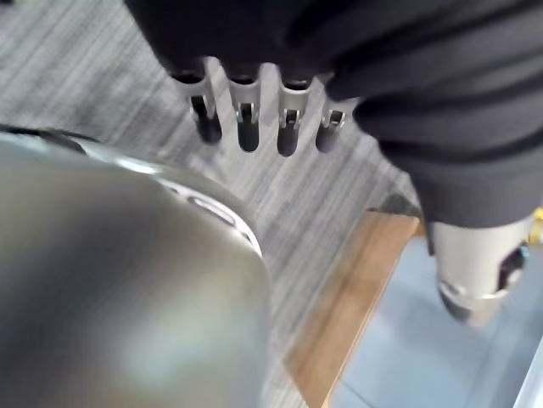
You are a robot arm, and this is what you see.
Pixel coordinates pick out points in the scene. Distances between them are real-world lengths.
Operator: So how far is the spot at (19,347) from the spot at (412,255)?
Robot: 65.0 centimetres
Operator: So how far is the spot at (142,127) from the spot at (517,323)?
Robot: 74.0 centimetres
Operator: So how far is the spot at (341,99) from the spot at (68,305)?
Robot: 13.5 centimetres
